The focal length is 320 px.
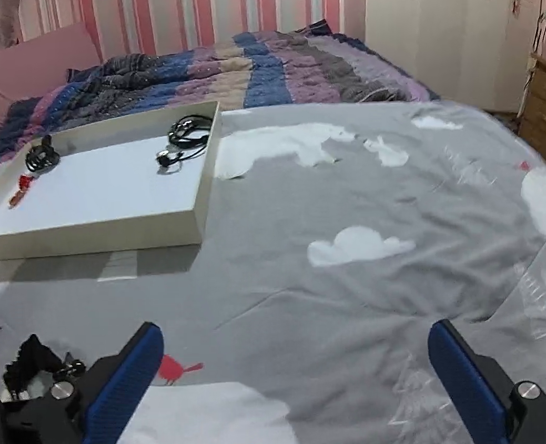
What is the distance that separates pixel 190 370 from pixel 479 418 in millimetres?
158

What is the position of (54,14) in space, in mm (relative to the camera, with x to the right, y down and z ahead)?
(-1838, -1707, 1797)

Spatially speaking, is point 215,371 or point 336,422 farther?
point 215,371

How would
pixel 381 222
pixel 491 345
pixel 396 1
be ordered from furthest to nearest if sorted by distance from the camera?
pixel 396 1 → pixel 381 222 → pixel 491 345

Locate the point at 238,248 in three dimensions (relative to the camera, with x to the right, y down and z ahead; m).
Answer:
(-0.027, 0.020, 0.250)

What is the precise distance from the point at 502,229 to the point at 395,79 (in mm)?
1048

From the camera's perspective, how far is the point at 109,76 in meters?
1.53

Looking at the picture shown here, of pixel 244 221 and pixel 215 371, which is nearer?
pixel 215 371

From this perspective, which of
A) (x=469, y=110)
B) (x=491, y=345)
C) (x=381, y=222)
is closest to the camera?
(x=491, y=345)

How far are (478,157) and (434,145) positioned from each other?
58 millimetres

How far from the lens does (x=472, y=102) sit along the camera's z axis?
2200mm

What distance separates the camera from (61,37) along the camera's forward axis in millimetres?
1875

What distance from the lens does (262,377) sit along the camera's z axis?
0.17m

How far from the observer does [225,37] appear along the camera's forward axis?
2.45 m

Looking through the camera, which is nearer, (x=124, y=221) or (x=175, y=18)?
(x=124, y=221)

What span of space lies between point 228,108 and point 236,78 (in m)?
0.41

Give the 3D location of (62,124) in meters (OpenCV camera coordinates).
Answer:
(-0.995, -0.458, 1.238)

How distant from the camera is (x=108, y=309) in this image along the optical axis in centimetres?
21.0

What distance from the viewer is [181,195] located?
0.31 m

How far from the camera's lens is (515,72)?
6.441 ft

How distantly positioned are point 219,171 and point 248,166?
31 mm

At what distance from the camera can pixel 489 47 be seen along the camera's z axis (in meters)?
1.87

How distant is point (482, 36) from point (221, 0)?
2.12 meters
